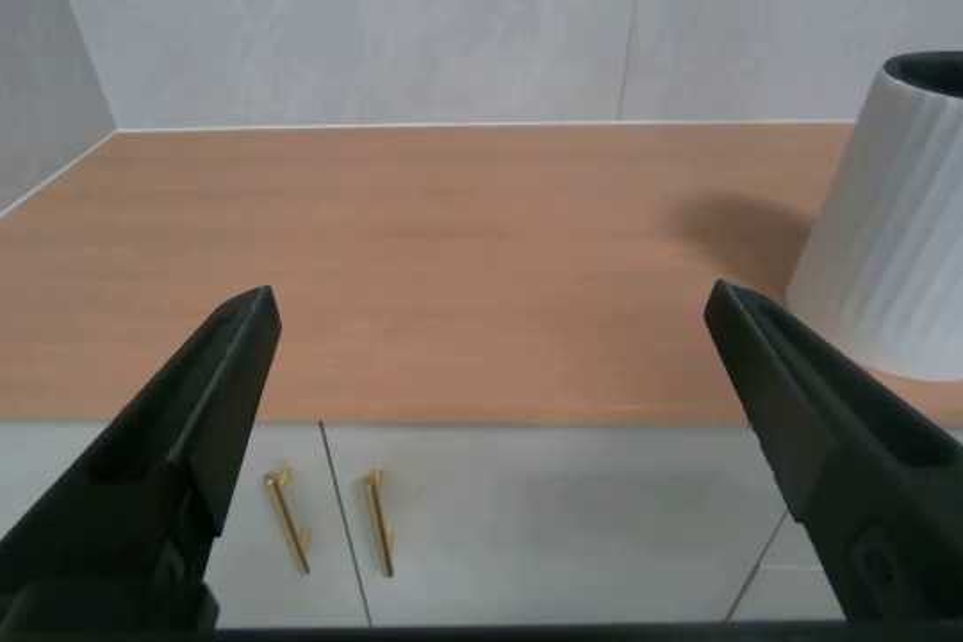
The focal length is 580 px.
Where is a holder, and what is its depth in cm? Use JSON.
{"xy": [928, 214], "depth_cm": 37.1}
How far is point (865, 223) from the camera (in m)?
0.406
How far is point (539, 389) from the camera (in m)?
0.441
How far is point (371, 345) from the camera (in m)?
0.488
